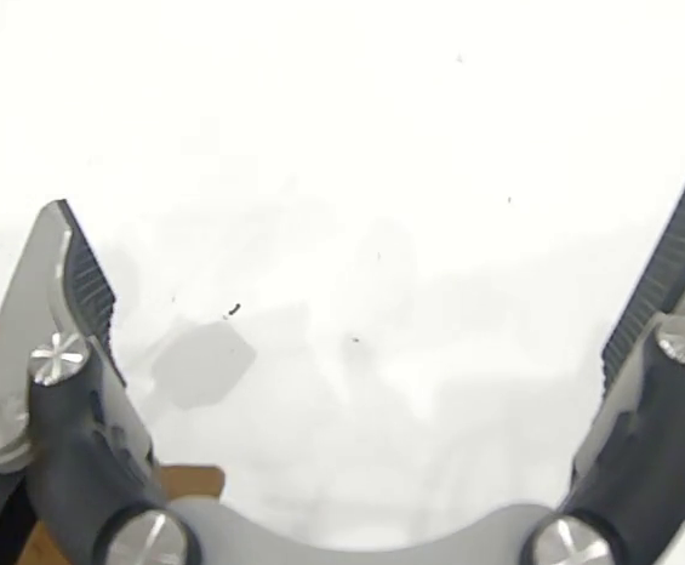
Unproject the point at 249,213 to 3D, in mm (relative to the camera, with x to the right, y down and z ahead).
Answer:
(-54, -43, 369)

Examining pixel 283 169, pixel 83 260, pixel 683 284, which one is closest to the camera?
pixel 683 284

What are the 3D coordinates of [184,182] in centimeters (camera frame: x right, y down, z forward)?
(-10.2, -6.7, 39.5)

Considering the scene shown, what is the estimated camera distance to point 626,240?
0.955ft

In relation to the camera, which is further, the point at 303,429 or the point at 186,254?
the point at 186,254

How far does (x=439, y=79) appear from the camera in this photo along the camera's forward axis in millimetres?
358

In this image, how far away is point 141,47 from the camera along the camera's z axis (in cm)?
46.1

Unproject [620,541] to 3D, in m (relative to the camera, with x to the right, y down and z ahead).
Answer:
(0.030, 0.028, 0.067)

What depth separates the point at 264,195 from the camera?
1.213 feet

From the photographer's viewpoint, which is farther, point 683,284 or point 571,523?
point 683,284

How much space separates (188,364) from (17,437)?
0.267m

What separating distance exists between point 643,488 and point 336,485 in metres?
0.245

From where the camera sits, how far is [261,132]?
389 mm

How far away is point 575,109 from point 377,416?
0.202m

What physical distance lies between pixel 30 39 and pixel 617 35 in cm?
50.4

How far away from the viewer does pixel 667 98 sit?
307 millimetres

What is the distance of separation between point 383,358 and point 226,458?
9.7cm

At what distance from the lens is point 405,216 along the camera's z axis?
0.335 meters

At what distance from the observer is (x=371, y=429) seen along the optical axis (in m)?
0.303

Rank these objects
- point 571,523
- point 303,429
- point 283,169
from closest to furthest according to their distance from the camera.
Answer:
point 571,523 < point 303,429 < point 283,169

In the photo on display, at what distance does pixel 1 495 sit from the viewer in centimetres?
8.5

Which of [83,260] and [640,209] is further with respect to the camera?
[640,209]

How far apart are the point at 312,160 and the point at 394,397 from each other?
15.4cm
